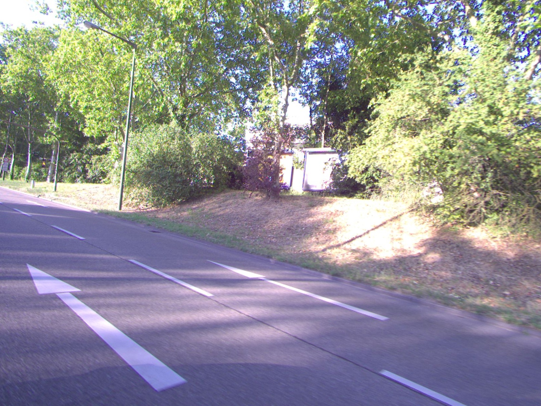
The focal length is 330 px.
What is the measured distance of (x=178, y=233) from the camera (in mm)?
13681

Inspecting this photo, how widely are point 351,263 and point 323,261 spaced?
37.5 inches

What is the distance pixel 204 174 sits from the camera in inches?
851

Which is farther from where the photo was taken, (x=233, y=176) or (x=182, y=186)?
(x=233, y=176)

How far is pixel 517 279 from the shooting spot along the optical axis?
25.9ft

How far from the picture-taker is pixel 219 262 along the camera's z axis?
8.76m

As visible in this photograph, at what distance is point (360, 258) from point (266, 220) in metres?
6.27

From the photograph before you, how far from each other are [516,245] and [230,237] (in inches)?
376

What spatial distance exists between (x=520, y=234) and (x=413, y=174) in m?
4.24

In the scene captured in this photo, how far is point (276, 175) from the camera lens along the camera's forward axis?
17336mm

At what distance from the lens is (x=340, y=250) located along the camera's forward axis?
1111 centimetres

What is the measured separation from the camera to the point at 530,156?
8.65 metres

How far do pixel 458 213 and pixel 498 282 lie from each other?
10.8ft

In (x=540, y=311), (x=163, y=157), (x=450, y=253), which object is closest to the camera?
(x=540, y=311)

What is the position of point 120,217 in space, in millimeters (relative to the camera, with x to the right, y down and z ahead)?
(-7613, 718, 17482)

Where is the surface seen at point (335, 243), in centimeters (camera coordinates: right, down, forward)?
(235, 140, 1187)

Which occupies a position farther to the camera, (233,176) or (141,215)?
(233,176)

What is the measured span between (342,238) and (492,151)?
5.65m

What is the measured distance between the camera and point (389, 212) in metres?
13.8

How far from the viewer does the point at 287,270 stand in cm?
886

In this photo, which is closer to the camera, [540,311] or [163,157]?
[540,311]

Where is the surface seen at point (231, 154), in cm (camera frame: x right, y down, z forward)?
(-282, -339, 2452)

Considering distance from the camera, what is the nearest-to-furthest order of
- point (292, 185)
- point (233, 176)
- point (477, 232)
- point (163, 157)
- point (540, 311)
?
1. point (540, 311)
2. point (477, 232)
3. point (163, 157)
4. point (292, 185)
5. point (233, 176)
